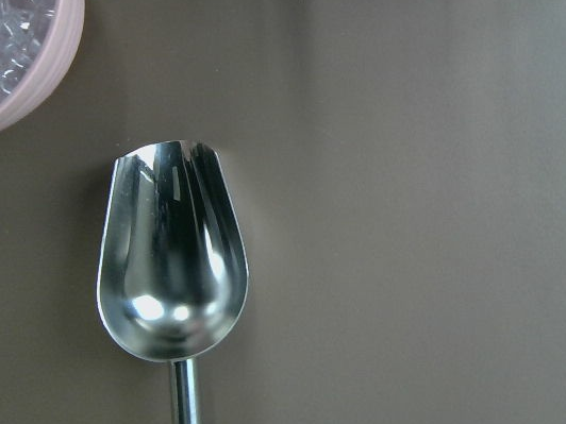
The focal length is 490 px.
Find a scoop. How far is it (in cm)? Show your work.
Location: (173, 269)
Endpoints: (98, 274), (246, 291)
Span in the image = sqrt((246 - 98)^2 + (291 - 274)^2) = 149 px
True span: about 9.6 cm
Depth = focal length * true span / span in the image = 490 * 9.6 / 149 = 31.6 cm
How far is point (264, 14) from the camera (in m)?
0.361
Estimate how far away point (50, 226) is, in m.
0.351
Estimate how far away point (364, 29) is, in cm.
36.5
